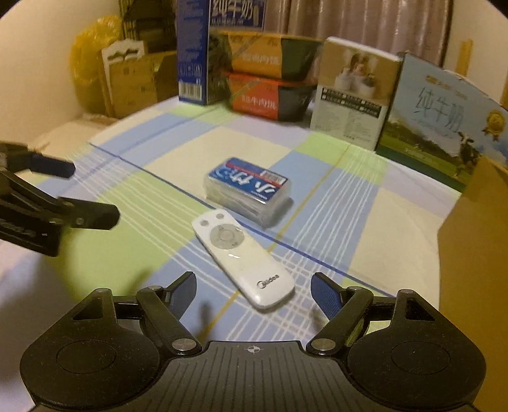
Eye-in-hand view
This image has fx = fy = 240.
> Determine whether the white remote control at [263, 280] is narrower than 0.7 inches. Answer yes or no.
No
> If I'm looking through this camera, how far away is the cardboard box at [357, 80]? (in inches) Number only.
12.5
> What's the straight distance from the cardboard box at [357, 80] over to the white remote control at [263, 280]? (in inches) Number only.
13.7
